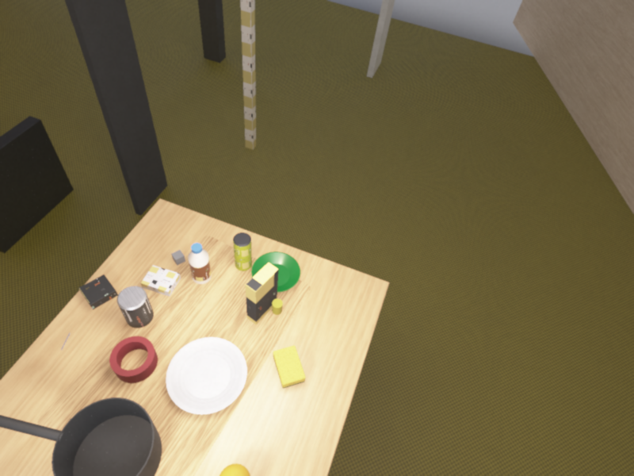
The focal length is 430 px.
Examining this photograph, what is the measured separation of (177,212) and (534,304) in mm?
2108

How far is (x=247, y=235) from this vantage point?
1277mm

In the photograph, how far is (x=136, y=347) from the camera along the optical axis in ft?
3.798

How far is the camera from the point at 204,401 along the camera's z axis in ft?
3.583

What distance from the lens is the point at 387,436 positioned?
1998 millimetres

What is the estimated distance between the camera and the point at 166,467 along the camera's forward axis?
100.0 cm

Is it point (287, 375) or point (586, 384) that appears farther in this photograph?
point (586, 384)

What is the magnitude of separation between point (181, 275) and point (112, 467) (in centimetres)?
53.1

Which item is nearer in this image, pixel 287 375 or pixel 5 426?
pixel 5 426

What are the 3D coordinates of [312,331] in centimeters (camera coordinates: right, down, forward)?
(-1.3, 26.9, 125.4)

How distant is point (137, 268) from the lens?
1325 millimetres

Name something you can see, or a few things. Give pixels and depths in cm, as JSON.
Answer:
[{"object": "sponge", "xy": [288, 366], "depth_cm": 114.9}, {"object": "box", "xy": [161, 280], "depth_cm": 127.5}, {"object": "plate", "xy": [285, 267], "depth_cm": 137.6}]

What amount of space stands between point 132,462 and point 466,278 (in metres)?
2.109

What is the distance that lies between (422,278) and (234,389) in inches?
66.77

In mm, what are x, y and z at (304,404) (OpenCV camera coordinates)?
(-32, 431, 1121)

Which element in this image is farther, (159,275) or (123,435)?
(159,275)

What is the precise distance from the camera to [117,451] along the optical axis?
3.302ft

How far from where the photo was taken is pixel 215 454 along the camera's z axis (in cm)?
102.9
